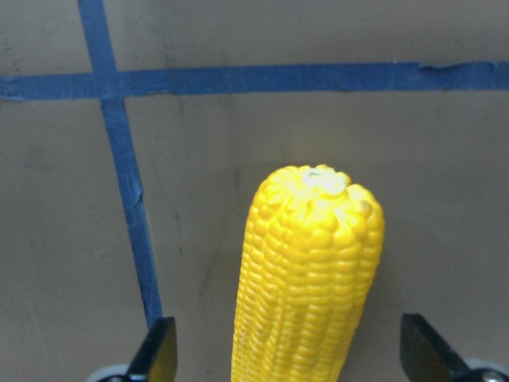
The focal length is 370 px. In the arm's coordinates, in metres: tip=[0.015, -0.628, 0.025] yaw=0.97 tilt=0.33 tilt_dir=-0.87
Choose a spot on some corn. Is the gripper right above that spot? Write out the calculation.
Corn: pixel (313, 235)
Going straight down, the gripper lands at: (285, 324)
Gap right in the picture ≈ 0.008 m
Gap up in the picture ≈ 0.059 m
Picture right, in the arm's axes = (cos(yaw), sin(yaw)) = (cos(0.97), sin(0.97)) = (0.565, 0.825)
Picture up, in the arm's axes = (-sin(yaw), cos(yaw)) = (-0.825, 0.565)
Move = gap right × picture right + gap up × picture up = 0.008 × (0.565, 0.825) + 0.059 × (-0.825, 0.565) = (-0.044, 0.040) m
Goal = tip + move = (0.015, -0.628) + (-0.044, 0.040) = (-0.029, -0.588) m
Distance to move = √((-0.044)² + 0.040²) = 0.059 m
Lined up (within 0.02 m)? 0.059 ≥ 0.02, so no
